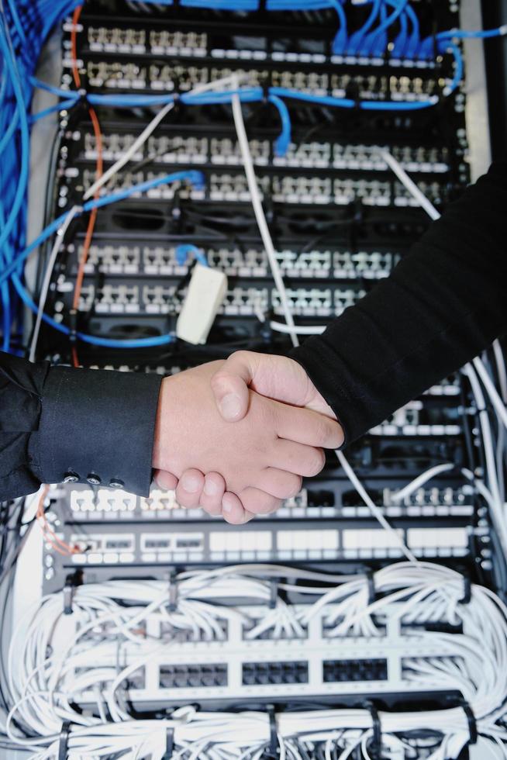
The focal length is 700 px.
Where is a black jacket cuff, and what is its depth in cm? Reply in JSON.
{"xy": [98, 427], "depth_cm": 64.5}
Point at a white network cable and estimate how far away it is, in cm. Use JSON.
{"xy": [286, 302], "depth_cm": 78.2}
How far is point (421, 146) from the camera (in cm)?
83.4
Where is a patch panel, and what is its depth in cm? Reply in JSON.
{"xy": [261, 540], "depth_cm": 77.7}
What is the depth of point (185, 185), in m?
0.807
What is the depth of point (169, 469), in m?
0.689
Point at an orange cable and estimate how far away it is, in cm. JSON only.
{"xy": [98, 173], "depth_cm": 79.2}
